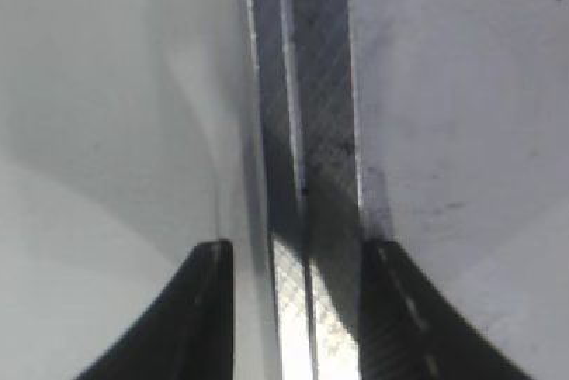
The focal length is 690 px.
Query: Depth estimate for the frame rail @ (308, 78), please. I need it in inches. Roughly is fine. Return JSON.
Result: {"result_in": 5}
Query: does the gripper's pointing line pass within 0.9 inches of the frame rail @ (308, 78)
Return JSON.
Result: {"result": false}
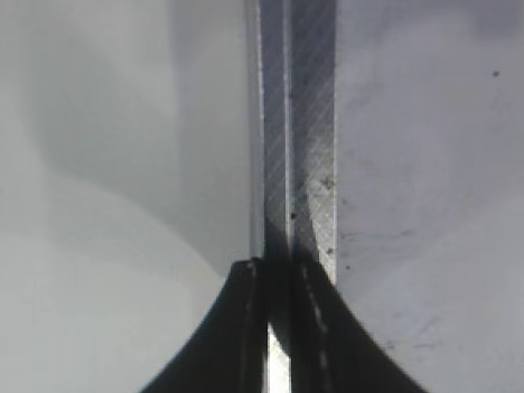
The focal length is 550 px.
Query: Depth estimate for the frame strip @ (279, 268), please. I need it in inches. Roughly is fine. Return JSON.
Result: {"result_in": 5}
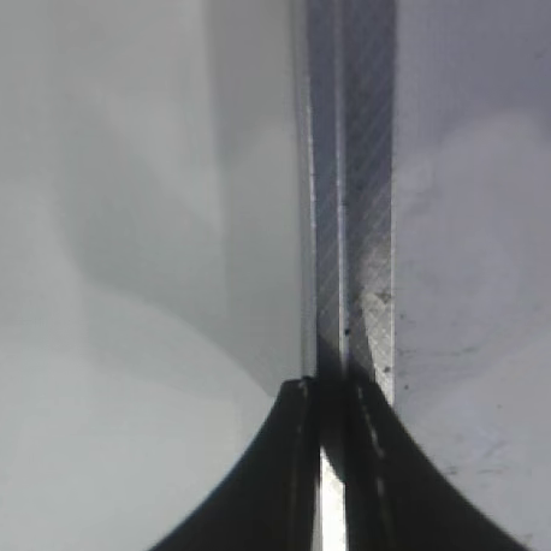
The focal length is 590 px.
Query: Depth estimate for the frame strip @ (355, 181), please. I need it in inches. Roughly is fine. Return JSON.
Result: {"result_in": 5}
